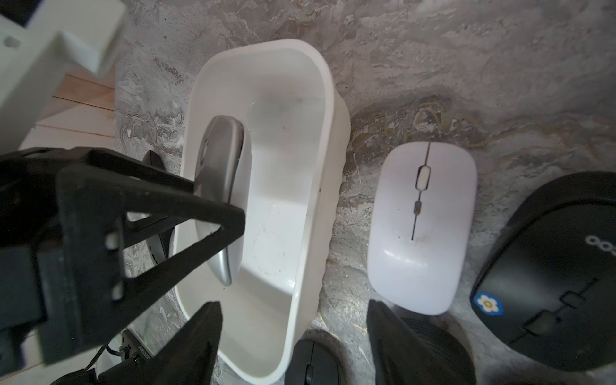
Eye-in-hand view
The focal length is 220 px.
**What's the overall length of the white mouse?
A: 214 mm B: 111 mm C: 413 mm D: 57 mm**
B

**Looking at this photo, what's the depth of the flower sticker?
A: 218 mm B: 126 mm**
B

